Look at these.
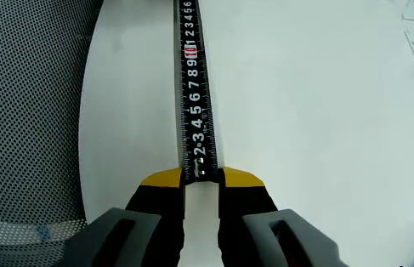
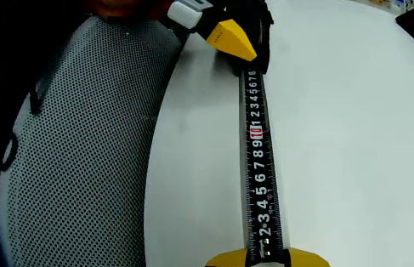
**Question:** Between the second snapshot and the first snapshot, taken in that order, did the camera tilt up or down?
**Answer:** down

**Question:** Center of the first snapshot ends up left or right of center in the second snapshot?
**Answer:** right

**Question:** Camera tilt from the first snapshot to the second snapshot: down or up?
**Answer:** up

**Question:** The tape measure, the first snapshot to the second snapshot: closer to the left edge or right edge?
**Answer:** right edge

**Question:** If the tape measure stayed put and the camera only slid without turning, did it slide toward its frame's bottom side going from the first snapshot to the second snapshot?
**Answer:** no

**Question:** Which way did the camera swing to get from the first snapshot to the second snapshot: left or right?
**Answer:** left

